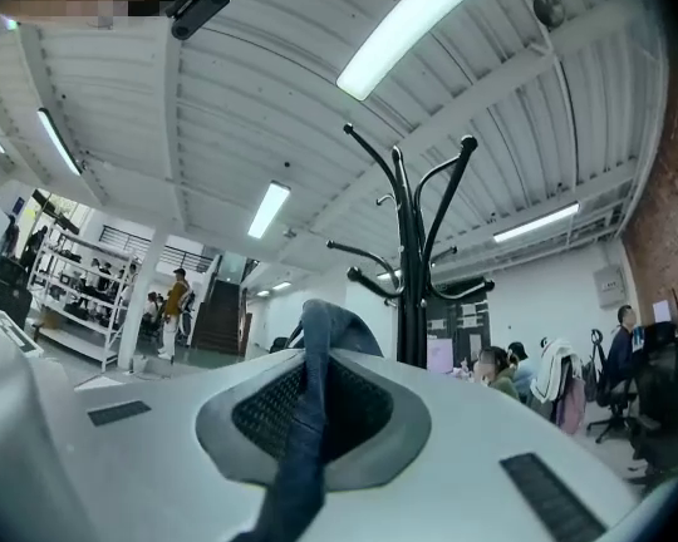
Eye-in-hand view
Q: which of the spot at pixel (468, 282) and the spot at pixel (304, 216) does the camera see from farther away
A: spot at pixel (468, 282)
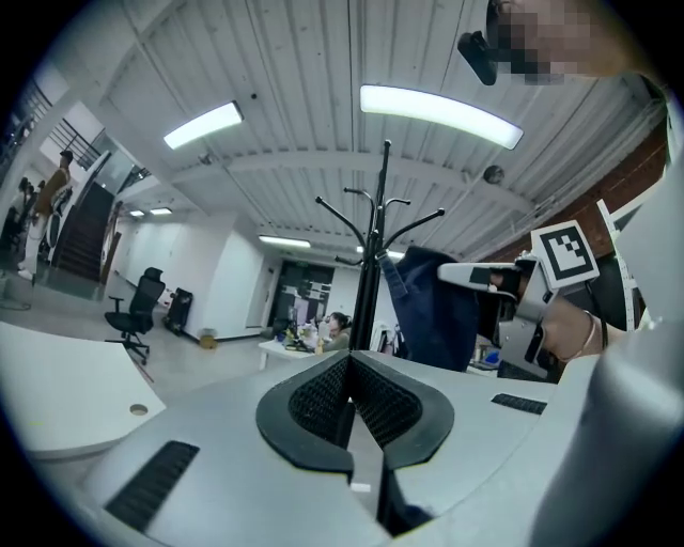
Q: which of the spot at pixel (326, 251) and the spot at pixel (307, 335) does the camera see from farther away
A: spot at pixel (326, 251)
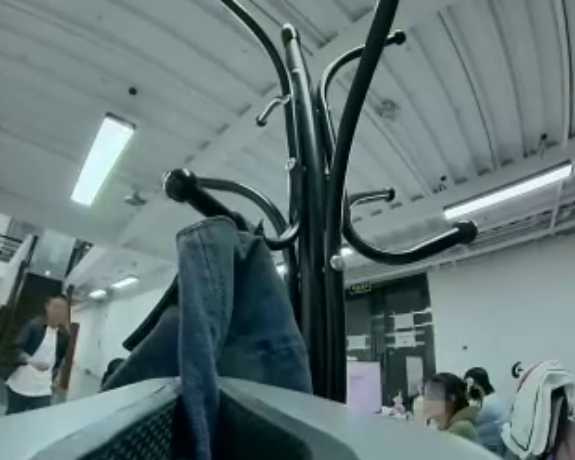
Q: which of the spot at pixel (160, 99) and the spot at pixel (440, 208) does the camera see from farther away
A: spot at pixel (440, 208)
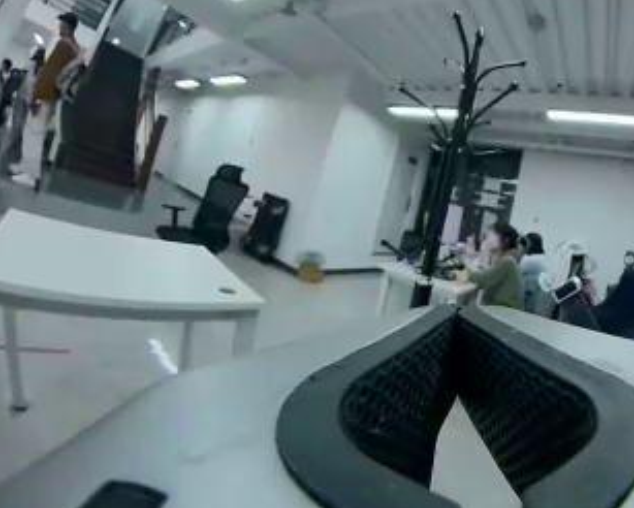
Q: which of the spot at pixel (455, 5) and the spot at pixel (618, 133) does the camera see from farther away
A: spot at pixel (618, 133)
